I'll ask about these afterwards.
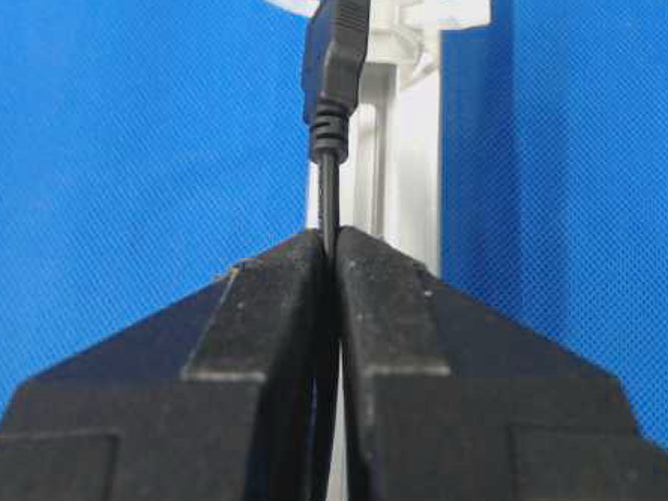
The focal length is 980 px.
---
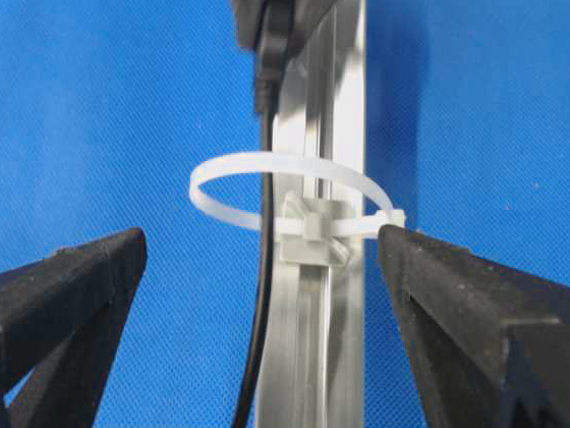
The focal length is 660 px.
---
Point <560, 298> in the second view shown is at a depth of 10.5 cm.
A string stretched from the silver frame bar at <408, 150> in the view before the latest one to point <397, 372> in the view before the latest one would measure 13.4 cm.
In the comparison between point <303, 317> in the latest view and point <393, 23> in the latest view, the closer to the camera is point <303, 317> in the latest view.
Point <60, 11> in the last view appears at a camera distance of 24.9 cm.
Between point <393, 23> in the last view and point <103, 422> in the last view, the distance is 17.0 cm.
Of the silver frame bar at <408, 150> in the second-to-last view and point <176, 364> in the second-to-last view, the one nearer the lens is point <176, 364> in the second-to-last view.
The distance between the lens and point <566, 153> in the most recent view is 22.7 cm.
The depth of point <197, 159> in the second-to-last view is 24.1 cm.
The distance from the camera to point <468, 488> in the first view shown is 7.2 cm.
